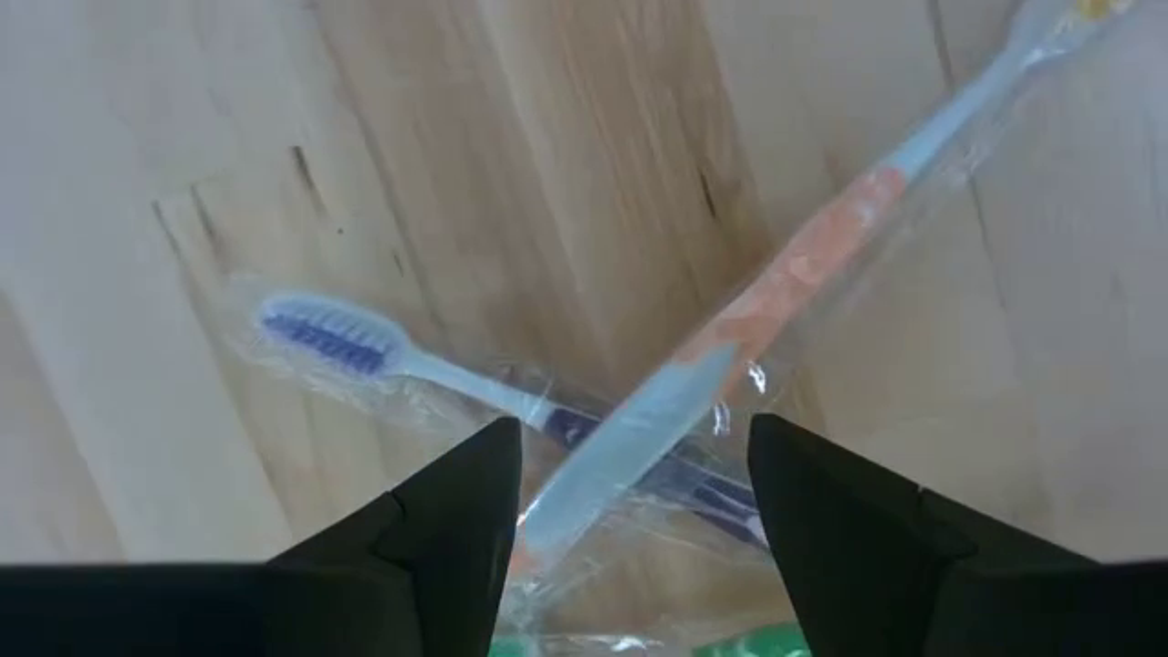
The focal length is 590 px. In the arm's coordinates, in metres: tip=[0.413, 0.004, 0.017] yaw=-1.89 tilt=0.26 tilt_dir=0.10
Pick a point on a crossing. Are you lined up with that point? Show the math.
Crossing: pixel (628, 429)
Going straight down, the gripper lands at: (643, 419)
Error right in the picture ≈ -0.003 m
Error up in the picture ≈ -0.002 m
Picture right, in the arm's axes = (cos(yaw), sin(yaw)) = (cos(-1.89), sin(-1.89)) = (-0.314, -0.949)
Picture up, in the arm's axes = (-sin(yaw), cos(yaw)) = (0.949, -0.314)
Move = error right × picture right + error up × picture up = -0.003 × (-0.314, -0.949) + (-0.002) × (0.949, -0.314) = (-0.001, 0.003) m
New position = tip + move = (0.413, 0.004) + (-0.001, 0.003) = (0.412, 0.007) m
Distance to move = √((-0.001)² + 0.003²) = 0.003 m
Lined up (within 0.02 m)? 0.003 < 0.02, so yes
